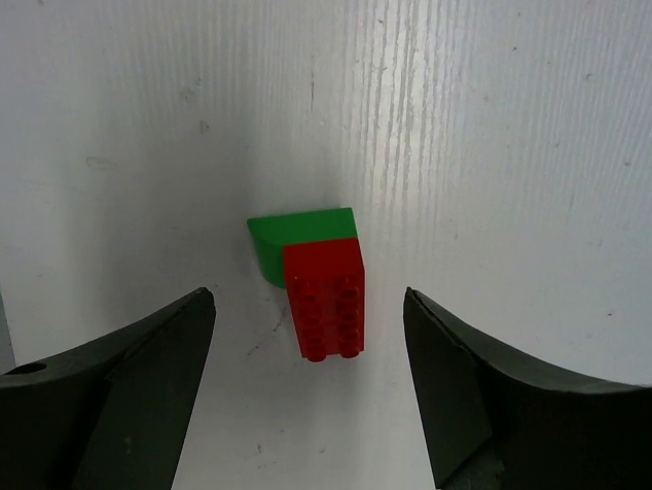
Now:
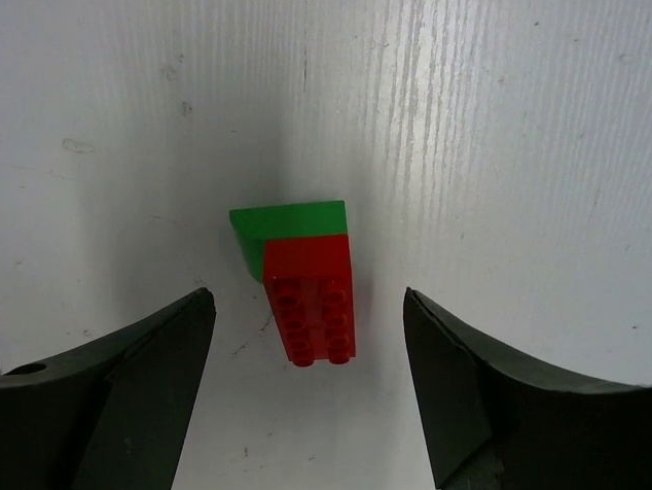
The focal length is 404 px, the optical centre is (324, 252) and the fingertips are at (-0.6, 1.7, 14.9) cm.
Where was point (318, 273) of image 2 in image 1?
[334, 273]
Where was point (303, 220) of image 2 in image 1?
[317, 226]
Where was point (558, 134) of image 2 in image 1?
[537, 144]
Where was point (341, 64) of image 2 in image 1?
[345, 85]
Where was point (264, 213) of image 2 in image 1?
[281, 221]
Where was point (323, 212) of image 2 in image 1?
[334, 218]
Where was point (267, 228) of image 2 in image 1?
[285, 234]
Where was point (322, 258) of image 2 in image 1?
[336, 259]
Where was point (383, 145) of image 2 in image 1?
[383, 157]
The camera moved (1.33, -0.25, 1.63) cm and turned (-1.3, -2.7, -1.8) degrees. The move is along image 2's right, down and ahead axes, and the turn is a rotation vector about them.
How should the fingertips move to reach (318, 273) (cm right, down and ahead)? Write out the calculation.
Same point in image 1: (334, 273)
Lens distortion: small
Without the rotation = (334, 273) rotated by (1.3, 2.7, 1.8) degrees = (353, 264)
Shift in x = 353 - 318 = 35 px
Pixels from centre = 353 - 324 = 29 px
Depth = (focal length * move right - pixels from centre * move ahead) / shift = (404 * 1.33 - 29 * 1.63) / 35 = (537.32 - 47.27) / 35 = 490.05 / 35 = 14.0 cm
Right of the camera = (x - centre x) * depth / focal length = (318 - 324) * 14.0 / 404 = -0.2 cm
Down from the camera = (y - centre y) * depth / focal length = (273 - 252) * 14.0 / 404 = 0.7 cm
From the fingertips = (right, down, depth) - fingertips = (-0.2, 0.7, 14.0) - (-0.6, 1.7, 14.9) = (0.4, -1.0, -0.9) cm
If I closed now, would that point be between the fingertips? maybe
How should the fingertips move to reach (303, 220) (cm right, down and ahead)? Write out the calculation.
Same point in image 1: (317, 226)
Lens distortion: small
Without the rotation = (317, 226) rotated by (1.3, 2.7, 1.8) degrees = (337, 217)
Shift in x = 337 - 303 = 34 px
Pixels from centre = 337 - 324 = 13 px
Depth = (focal length * move right - pixels from centre * move ahead) / shift = (404 * 1.33 - 13 * 1.63) / 34 = (537.32 - 21.19) / 34 = 516.13 / 34 = 15.2 cm
Right of the camera = (x - centre x) * depth / focal length = (303 - 324) * 15.2 / 404 = -0.8 cm
Down from the camera = (y - centre y) * depth / focal length = (220 - 252) * 15.2 / 404 = -1.2 cm
From the fingertips = (right, down, depth) - fingertips = (-0.8, -1.2, 15.2) - (-0.6, 1.7, 14.9) = (-0.2, -2.9, 0.3) cm
If I closed now, would that point be between the fingertips? no
